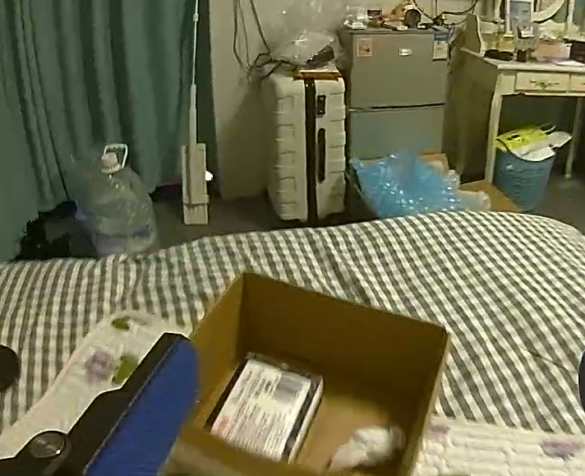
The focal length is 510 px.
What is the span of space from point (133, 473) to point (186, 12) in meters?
2.225

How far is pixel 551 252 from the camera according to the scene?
2.255ft

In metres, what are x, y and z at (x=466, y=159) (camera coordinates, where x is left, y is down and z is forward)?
(-0.775, -0.349, 2.155)

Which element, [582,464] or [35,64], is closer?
[582,464]

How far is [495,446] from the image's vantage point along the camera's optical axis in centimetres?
45.5

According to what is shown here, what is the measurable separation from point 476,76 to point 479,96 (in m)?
0.086

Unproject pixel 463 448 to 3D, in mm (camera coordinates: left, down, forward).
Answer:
(-165, 218, 464)

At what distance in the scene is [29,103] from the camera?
1963 millimetres

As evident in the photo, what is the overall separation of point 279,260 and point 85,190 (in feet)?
4.594

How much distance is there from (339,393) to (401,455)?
10.4 cm

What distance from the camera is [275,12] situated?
198.5cm

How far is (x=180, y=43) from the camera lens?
2069mm

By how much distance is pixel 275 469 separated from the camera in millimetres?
356

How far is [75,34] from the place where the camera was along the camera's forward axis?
194.1 cm

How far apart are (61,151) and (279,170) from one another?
1.068 m

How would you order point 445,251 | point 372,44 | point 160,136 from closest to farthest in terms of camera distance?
1. point 445,251
2. point 372,44
3. point 160,136

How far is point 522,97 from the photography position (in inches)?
82.34

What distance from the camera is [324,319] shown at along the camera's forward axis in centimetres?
50.8

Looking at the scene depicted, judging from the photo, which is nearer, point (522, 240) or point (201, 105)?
point (522, 240)

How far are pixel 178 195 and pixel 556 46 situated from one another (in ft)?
6.159

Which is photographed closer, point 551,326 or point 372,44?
point 551,326

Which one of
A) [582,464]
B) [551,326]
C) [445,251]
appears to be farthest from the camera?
[445,251]

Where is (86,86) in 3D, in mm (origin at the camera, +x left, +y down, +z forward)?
(952, -648, 2081)
